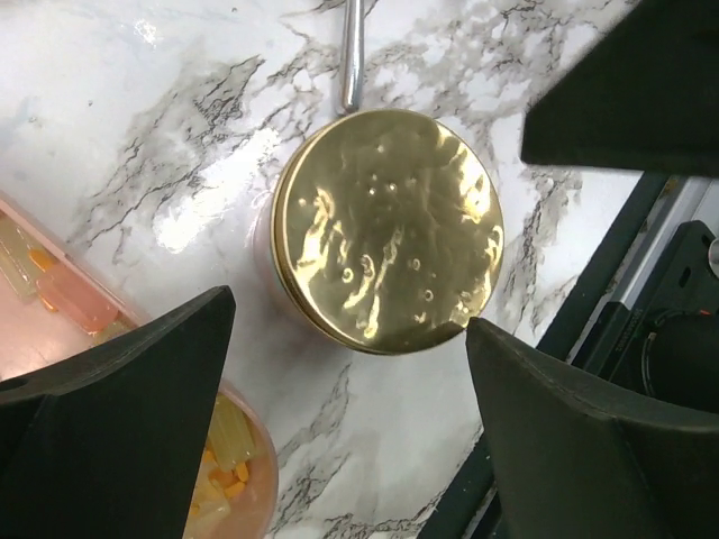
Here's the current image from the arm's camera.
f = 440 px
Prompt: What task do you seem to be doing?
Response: I seem to be reaching for the round container with the shiny gold top to grasp it.

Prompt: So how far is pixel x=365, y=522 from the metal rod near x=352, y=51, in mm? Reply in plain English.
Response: Straight line: 218 mm.

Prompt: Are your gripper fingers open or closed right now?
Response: Open

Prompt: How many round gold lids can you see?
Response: One

